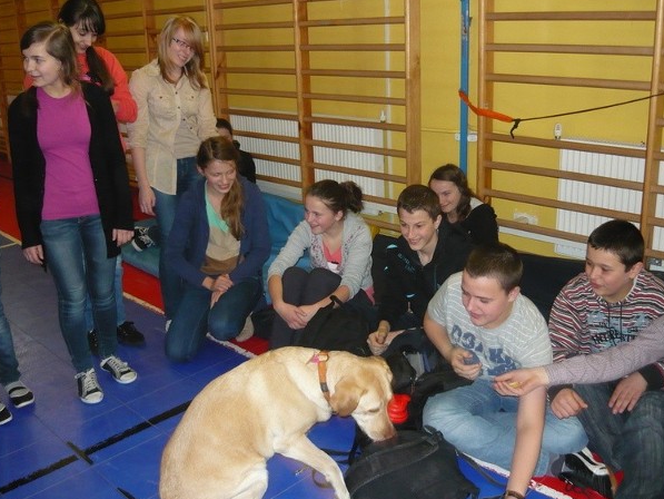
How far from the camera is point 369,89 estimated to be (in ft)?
16.8

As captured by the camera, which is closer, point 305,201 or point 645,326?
point 645,326

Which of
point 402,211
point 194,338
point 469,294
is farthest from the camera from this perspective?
point 194,338

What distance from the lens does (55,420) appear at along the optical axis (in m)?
3.28

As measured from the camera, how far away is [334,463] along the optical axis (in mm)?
2425

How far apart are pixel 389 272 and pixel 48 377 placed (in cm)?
200

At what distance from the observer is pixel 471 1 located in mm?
4253

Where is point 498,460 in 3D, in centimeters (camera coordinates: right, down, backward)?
(69, 87, -270)

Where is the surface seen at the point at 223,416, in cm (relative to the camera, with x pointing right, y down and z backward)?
(-37, 57, -225)

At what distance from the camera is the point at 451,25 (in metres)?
4.45

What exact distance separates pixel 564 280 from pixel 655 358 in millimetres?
1107

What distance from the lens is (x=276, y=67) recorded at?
5.83 meters

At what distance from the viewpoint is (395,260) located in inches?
134

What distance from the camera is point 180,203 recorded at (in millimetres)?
3838

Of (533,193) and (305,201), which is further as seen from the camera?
(533,193)

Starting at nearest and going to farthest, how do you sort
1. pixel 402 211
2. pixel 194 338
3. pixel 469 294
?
pixel 469 294, pixel 402 211, pixel 194 338

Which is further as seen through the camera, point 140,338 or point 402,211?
point 140,338

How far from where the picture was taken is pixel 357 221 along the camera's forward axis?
3.62m

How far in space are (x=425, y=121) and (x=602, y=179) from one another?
1.39m

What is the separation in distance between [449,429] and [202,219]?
1.93m

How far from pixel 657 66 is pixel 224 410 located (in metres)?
2.78

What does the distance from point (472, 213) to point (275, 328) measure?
4.19 ft

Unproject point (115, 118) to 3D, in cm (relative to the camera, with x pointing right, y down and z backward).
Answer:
(-108, -65, -329)
